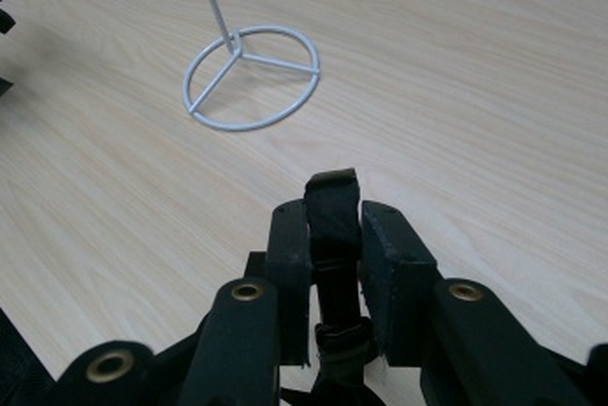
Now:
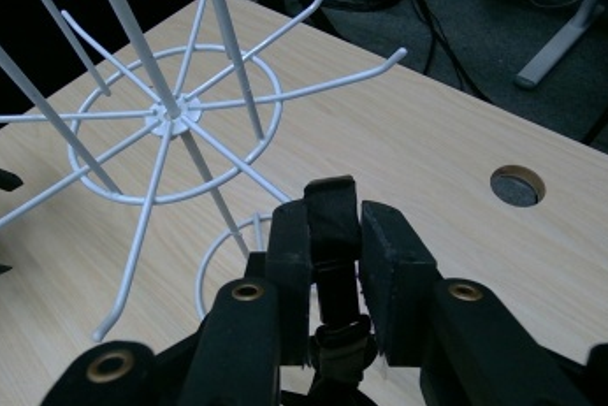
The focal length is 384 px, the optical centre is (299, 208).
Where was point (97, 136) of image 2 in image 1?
out of view
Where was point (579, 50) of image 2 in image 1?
out of view
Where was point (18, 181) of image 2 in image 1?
[10, 20]
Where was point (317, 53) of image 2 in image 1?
out of view
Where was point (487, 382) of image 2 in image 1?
on the gripper
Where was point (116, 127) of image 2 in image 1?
out of view
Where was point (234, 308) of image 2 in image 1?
on the gripper
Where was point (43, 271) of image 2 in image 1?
[44, 101]
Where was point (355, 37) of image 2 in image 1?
out of view
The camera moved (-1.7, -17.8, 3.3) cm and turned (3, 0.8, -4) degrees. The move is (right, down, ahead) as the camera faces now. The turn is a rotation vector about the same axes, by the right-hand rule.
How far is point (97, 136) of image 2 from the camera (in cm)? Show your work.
Same point in image 1: out of view, so can't triangulate
Estimated depth ≈ 47.6 cm
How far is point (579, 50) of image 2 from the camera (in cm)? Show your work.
Same point in image 1: out of view, so can't triangulate
Estimated depth ≈ 131.9 cm
